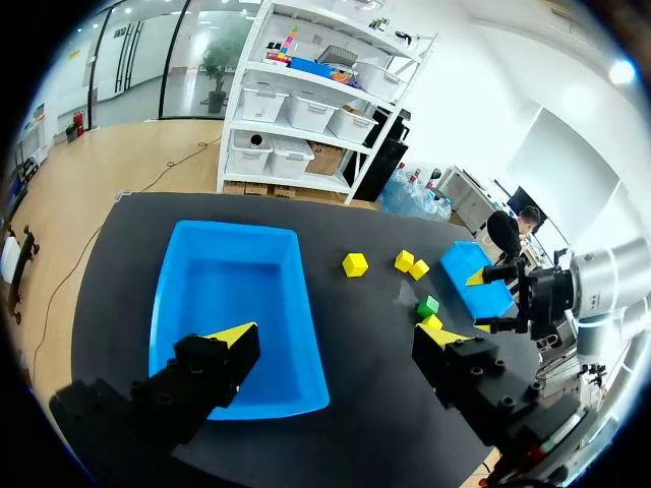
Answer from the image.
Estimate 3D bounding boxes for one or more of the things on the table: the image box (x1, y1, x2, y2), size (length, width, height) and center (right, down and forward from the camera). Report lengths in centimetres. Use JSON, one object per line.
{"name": "yellow cube", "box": [343, 253, 368, 278], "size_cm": [3.4, 2.7, 3.0], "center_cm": [5.1, 4.1, 37.3]}

